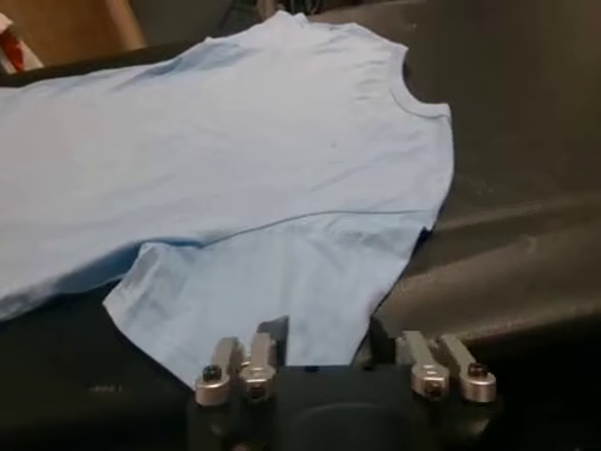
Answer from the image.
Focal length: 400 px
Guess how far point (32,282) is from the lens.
About 0.278 m.
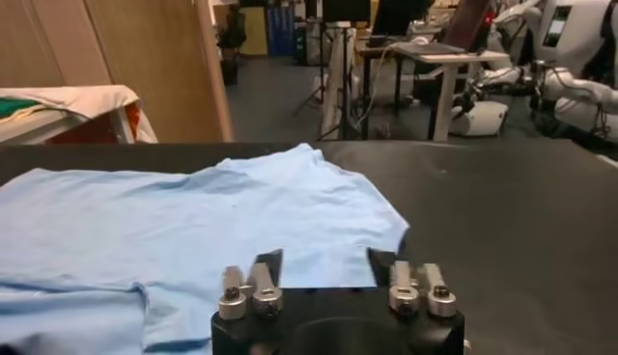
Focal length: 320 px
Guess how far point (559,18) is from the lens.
About 1.378 m.
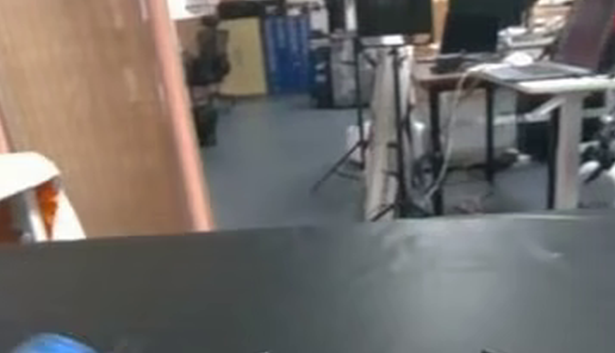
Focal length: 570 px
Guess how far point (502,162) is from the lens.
About 3.635 m.
